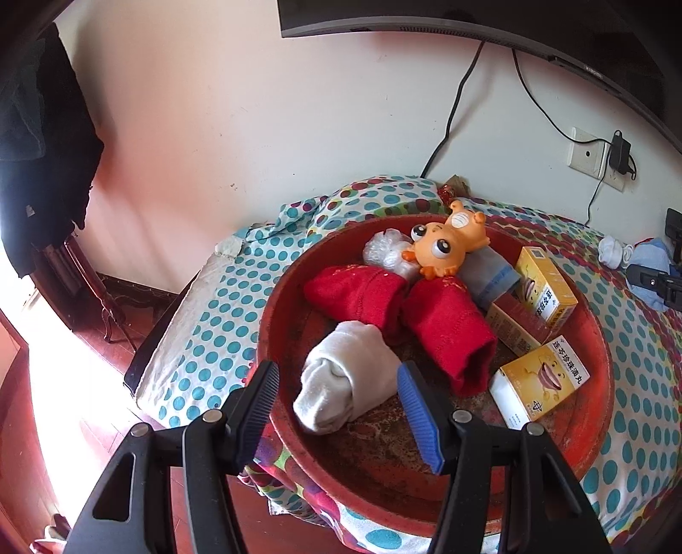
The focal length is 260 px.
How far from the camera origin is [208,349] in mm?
402

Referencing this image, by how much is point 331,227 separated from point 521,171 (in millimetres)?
377

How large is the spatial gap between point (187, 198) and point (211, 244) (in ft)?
0.55

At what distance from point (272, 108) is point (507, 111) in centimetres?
43.9

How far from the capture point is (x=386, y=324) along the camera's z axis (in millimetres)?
186

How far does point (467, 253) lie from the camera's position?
241mm

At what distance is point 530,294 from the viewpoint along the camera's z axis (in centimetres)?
21.3

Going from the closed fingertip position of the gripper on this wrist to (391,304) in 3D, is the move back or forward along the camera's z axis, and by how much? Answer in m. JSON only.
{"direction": "forward", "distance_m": 0.052}

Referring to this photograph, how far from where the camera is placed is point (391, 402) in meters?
0.18

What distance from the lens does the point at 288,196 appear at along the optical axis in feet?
1.81

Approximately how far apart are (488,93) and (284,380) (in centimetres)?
50.6

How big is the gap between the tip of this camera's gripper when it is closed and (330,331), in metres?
0.10

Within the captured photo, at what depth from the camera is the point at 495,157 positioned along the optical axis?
35.9 cm

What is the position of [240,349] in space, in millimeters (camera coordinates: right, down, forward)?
(-157, 89, 400)

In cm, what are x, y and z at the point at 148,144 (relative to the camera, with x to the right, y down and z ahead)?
(-55.1, -44.2, 52.3)

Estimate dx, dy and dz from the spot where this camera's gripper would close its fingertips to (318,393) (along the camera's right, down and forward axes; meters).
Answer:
(-0.010, 0.021, 0.009)

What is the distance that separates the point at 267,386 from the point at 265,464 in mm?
105

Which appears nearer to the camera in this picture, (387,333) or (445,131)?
(387,333)

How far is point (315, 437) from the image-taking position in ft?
0.51

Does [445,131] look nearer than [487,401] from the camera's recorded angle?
No

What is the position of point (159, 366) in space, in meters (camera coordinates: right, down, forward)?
(-0.315, 0.127, 0.377)

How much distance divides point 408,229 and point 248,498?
2.631 feet

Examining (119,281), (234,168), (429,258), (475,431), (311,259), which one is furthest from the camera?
(119,281)

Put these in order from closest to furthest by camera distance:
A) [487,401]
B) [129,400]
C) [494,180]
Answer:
[487,401] < [494,180] < [129,400]

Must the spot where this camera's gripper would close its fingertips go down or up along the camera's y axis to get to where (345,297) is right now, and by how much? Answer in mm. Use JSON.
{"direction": "up", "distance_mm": 33}

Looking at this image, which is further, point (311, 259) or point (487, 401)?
point (311, 259)

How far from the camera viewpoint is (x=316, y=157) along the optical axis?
47.2cm
